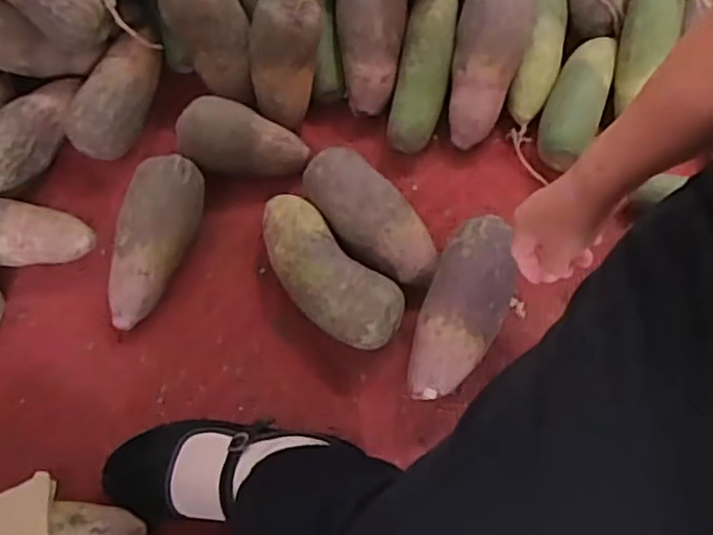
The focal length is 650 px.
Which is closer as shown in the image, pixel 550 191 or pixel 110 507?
pixel 550 191

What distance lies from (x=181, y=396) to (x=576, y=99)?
51.7 cm

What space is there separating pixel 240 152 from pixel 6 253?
0.843 feet

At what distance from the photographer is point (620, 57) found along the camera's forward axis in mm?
730

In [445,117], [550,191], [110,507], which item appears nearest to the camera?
[550,191]

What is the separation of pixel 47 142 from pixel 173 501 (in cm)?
40.6

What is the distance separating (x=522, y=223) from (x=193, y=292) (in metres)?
0.349

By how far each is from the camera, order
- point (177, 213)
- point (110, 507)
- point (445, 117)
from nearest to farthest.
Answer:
point (110, 507) < point (177, 213) < point (445, 117)

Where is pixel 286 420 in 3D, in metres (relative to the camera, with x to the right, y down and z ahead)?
(-0.068, 0.148, 0.626)

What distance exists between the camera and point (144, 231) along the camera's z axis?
63.4 cm

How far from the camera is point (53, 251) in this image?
662mm

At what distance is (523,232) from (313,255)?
0.203 meters

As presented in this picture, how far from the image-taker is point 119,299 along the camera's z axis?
2.088 feet

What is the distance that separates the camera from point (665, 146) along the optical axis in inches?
15.96

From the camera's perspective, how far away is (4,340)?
666 mm

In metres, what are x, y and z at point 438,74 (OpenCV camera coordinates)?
(0.089, -0.209, 0.701)

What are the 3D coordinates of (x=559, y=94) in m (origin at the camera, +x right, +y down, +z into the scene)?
(0.218, -0.185, 0.693)

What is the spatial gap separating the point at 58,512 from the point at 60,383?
0.135 metres

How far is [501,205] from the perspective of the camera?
716 mm

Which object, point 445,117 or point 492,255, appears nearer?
point 492,255

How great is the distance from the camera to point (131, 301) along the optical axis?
25.08 inches

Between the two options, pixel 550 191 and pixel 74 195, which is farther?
pixel 74 195

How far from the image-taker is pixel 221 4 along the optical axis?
0.675 metres
